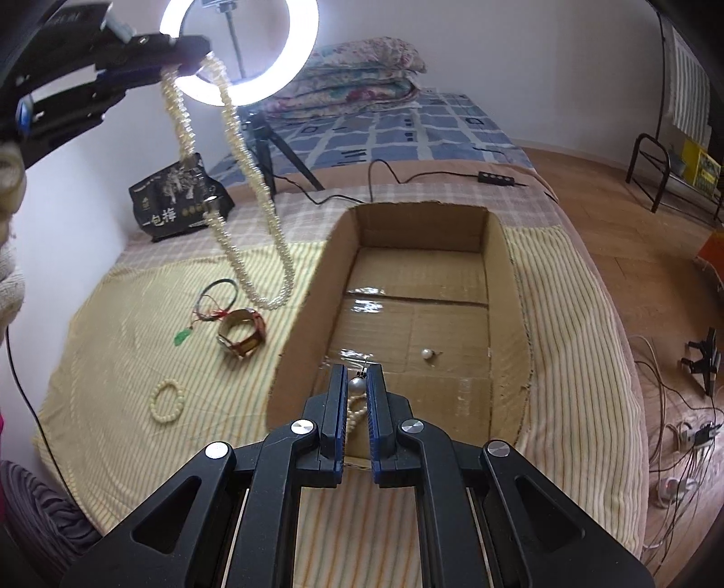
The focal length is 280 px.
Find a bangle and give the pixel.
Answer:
(242, 337)

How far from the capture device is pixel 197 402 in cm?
25.1

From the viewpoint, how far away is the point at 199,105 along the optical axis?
2.324 ft

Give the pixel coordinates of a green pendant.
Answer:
[183,336]

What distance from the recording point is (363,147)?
64.7 centimetres

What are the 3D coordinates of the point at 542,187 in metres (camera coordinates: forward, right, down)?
(0.404, 0.347, -0.211)

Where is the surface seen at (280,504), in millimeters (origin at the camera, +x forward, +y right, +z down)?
(49, -17, 46)

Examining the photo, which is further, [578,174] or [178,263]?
[578,174]

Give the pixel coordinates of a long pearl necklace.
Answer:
(235,199)

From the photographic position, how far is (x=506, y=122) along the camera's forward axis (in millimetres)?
1173

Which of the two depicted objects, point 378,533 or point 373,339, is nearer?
point 378,533

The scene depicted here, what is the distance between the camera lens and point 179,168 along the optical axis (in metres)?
0.41

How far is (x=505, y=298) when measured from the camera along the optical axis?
218 mm

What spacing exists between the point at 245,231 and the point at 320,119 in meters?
0.79

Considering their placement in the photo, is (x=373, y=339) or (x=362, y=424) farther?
(x=373, y=339)

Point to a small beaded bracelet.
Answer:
[168,400]

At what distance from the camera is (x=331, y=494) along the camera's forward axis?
0.596 ft

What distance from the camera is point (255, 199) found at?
0.52 metres

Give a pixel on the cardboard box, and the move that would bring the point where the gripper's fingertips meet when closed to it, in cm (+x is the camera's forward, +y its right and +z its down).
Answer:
(421, 226), offset (17.7, 7.4, -12.1)

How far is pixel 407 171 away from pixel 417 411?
0.43 meters

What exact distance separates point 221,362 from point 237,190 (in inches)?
17.82

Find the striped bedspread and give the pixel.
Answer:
(113, 362)

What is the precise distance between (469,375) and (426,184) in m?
0.34
